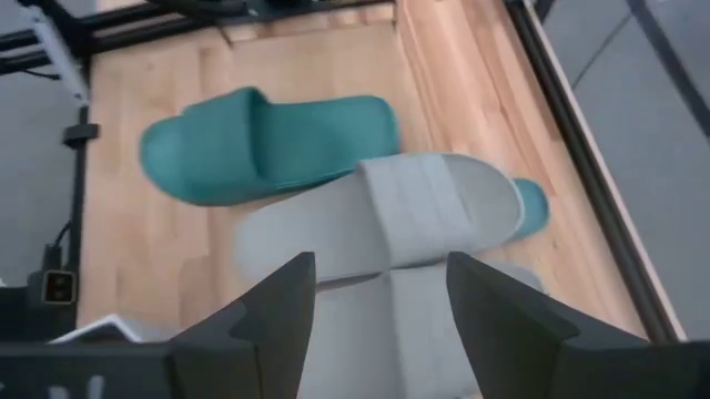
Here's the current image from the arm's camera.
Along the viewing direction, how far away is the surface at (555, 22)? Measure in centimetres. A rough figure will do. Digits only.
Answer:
161
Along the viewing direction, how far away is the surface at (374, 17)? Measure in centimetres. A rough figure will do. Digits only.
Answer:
62
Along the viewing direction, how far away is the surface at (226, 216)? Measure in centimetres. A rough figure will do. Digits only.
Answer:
52
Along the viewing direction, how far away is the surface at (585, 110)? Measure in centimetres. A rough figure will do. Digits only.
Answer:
145
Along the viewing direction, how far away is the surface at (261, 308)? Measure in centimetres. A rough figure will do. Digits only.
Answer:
7
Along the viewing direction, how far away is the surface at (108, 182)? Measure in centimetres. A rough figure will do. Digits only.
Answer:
56
